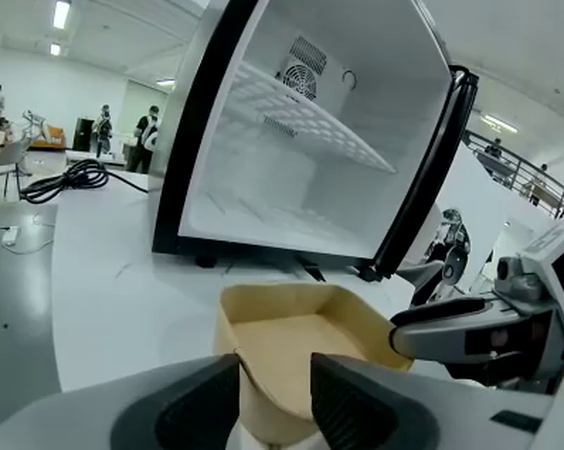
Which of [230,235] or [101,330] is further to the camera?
[230,235]

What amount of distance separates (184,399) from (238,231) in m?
0.20

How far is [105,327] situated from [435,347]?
0.25 m

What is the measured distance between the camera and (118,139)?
12.341ft

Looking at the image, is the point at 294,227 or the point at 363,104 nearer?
the point at 294,227

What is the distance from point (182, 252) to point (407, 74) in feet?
1.80

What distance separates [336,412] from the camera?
67 millimetres

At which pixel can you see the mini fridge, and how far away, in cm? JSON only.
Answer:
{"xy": [313, 126], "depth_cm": 33.5}

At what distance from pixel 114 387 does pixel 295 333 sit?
0.429 ft

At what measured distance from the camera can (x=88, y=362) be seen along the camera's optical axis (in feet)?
0.28

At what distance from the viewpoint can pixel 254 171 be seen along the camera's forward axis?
0.43 meters

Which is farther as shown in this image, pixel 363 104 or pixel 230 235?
pixel 363 104

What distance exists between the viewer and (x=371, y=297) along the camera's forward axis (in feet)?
1.16

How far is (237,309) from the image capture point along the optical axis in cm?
14.1

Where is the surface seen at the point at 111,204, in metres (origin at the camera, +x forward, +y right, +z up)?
(0.288, -0.272, 0.039)

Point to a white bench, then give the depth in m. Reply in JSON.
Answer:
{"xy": [115, 280], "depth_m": 0.160}

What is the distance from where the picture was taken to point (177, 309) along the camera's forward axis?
0.539ft

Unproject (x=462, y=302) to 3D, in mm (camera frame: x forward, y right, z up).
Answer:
(163, 176, -70)

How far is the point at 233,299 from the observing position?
138mm
